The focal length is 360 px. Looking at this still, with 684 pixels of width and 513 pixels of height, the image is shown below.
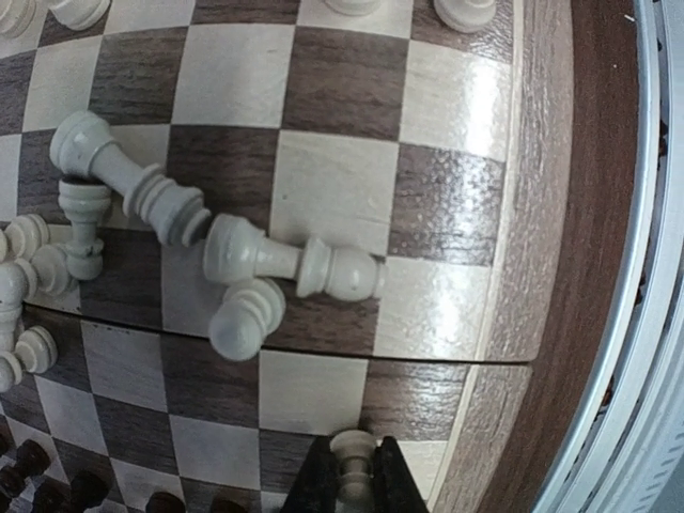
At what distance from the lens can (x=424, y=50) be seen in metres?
0.083

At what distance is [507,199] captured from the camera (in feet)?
0.301

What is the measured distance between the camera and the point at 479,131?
0.289 ft

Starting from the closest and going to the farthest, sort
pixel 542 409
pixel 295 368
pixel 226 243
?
pixel 226 243
pixel 295 368
pixel 542 409

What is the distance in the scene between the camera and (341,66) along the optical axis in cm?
8.3

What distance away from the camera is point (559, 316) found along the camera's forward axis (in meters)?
0.128

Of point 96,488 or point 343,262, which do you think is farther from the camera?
point 96,488

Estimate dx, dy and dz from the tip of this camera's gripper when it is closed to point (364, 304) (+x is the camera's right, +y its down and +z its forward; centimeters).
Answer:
(0.2, -4.3, 0.2)

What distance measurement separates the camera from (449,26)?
82 millimetres

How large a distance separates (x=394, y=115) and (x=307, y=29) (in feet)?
0.110

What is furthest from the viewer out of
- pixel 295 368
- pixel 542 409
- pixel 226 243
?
pixel 542 409

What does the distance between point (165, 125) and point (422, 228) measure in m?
0.075

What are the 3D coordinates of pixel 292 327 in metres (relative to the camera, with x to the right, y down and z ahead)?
(-0.016, 0.016, 0.096)

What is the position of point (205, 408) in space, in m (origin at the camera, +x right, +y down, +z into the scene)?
(-0.045, 0.044, 0.100)

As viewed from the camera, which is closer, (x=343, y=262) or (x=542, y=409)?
(x=343, y=262)

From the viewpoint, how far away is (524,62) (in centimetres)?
8.5

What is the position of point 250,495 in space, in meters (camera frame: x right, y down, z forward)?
(-0.036, 0.082, 0.108)

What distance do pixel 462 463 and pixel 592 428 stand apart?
0.091 meters

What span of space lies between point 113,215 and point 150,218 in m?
0.023

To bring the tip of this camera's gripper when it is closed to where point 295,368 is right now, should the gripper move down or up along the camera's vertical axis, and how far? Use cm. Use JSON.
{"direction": "up", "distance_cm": 2.4}

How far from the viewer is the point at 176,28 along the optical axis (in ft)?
0.255

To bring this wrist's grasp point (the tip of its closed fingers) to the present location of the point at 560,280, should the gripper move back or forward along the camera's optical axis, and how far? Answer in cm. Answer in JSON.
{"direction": "forward", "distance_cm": 3.2}

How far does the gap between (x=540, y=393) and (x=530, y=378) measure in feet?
0.036

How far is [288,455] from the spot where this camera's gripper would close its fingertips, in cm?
2.6

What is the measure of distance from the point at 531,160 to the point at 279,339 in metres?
0.087

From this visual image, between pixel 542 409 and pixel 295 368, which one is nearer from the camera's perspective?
pixel 295 368

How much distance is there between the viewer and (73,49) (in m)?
0.075
